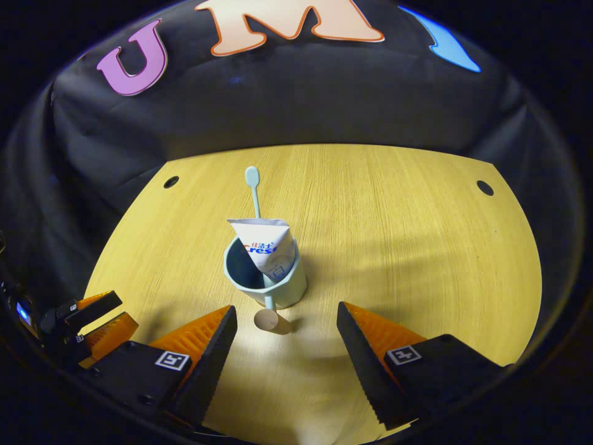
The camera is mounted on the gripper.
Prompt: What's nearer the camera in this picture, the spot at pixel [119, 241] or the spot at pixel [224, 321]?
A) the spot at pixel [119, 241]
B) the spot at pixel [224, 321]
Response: B)

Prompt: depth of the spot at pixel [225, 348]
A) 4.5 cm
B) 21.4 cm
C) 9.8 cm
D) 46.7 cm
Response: C)

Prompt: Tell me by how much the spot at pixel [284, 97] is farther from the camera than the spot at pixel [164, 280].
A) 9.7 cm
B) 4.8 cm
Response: A)

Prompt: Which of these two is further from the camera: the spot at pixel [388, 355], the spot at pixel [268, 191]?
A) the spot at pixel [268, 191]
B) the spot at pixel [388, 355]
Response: A)

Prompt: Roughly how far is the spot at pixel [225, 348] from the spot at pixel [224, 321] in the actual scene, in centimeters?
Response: 2.3 cm.

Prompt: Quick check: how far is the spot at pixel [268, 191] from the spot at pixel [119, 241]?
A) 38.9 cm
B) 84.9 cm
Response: A)

